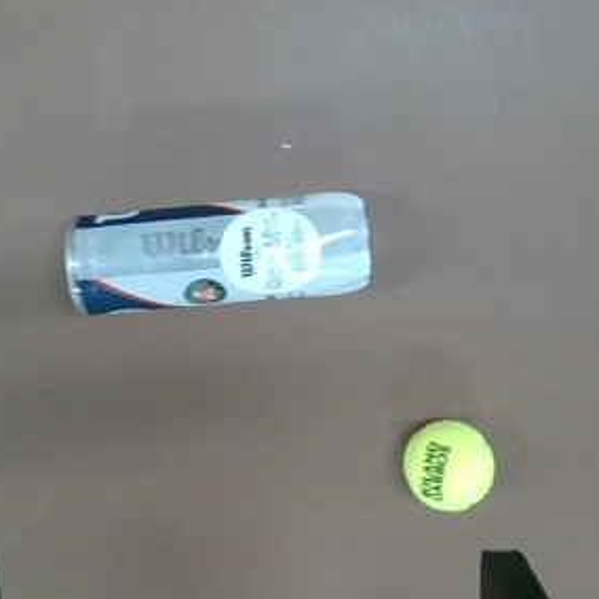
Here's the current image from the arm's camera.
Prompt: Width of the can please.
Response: I'd say 71 millimeters.

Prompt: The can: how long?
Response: Approximately 212 millimeters.

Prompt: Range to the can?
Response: 571 millimeters from the camera.

